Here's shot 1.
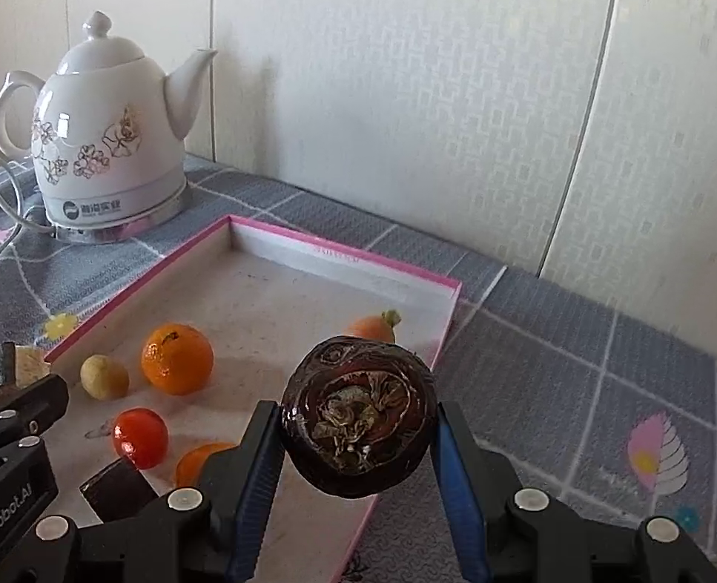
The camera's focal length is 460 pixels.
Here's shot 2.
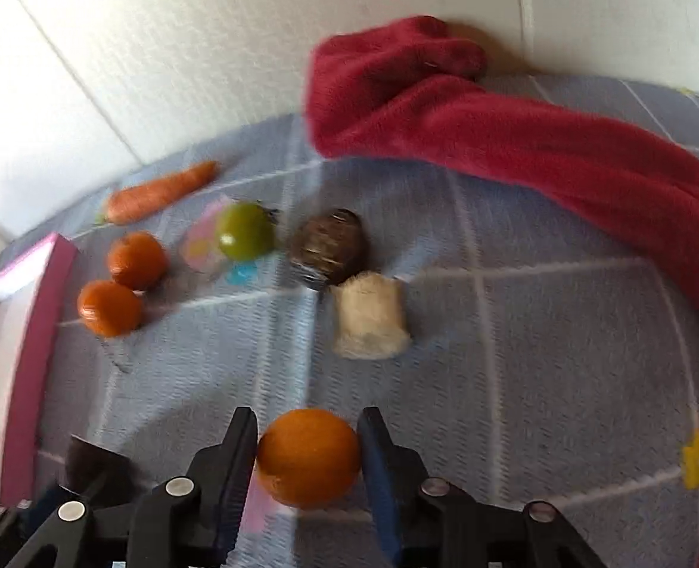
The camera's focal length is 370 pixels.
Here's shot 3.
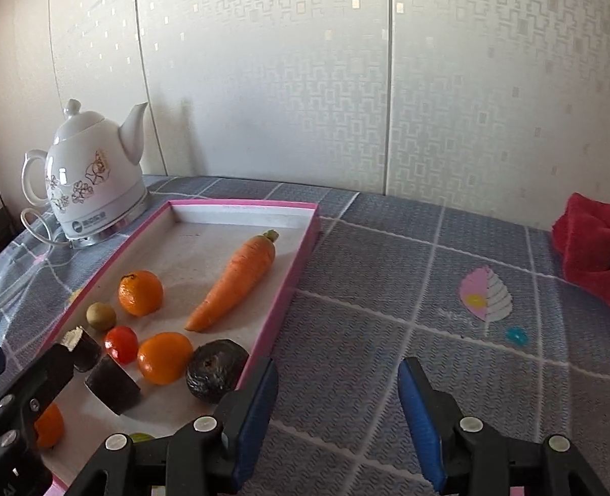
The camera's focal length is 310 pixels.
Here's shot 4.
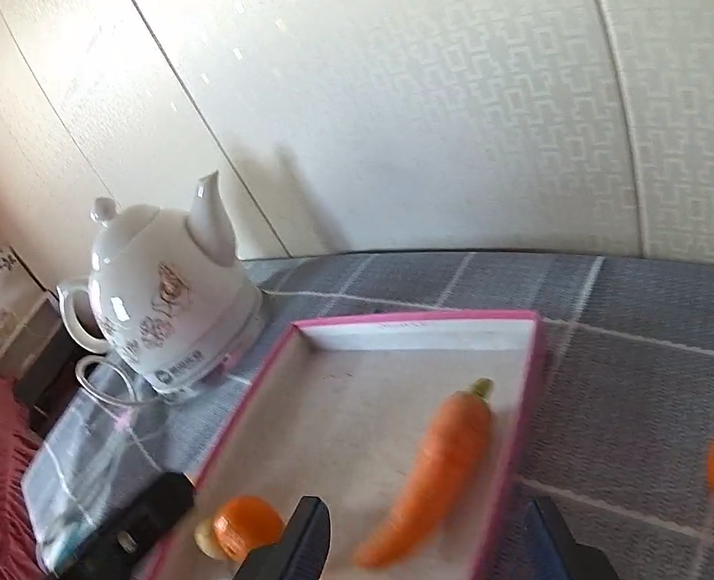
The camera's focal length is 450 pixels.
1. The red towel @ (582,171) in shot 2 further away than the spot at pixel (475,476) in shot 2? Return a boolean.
true
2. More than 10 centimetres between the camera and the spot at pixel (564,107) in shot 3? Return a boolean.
true
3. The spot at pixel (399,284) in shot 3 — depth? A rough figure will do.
I'd estimate 24 centimetres.
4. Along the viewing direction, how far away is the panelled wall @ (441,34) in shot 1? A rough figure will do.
About 31 centimetres from the camera.
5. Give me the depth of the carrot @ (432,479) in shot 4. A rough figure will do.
The camera is 19 centimetres from the carrot @ (432,479) in shot 4.
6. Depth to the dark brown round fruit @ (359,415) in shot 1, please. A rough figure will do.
Close to 11 centimetres.
